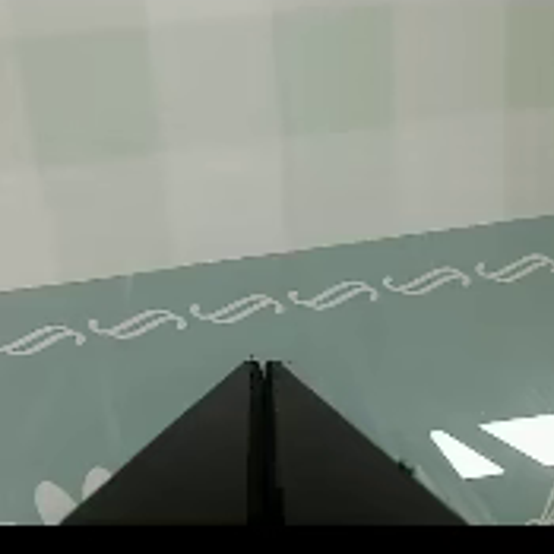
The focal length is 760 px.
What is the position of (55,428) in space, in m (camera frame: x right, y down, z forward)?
(-0.079, 0.055, 0.273)

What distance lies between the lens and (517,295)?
0.950 feet

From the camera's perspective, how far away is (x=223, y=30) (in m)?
0.24

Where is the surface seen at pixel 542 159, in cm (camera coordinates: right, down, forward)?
(9.6, -4.2, 27.4)

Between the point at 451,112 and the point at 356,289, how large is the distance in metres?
0.07

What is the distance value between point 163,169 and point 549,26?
0.14 m

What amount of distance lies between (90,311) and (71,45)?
0.09m

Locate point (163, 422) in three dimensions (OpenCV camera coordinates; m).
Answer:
(-0.042, 0.054, 0.279)

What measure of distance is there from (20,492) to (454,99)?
20.9cm

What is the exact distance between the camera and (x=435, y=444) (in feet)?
1.00

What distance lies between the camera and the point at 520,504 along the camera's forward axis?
320mm

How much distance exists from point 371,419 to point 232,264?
0.08m

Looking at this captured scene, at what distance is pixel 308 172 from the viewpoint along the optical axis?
10.26 inches

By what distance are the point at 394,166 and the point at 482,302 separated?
2.55 inches

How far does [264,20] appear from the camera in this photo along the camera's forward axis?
9.55 inches

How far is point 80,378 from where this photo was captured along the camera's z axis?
10.57 inches

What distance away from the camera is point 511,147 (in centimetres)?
27.1

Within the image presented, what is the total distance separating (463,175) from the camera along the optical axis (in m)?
0.27
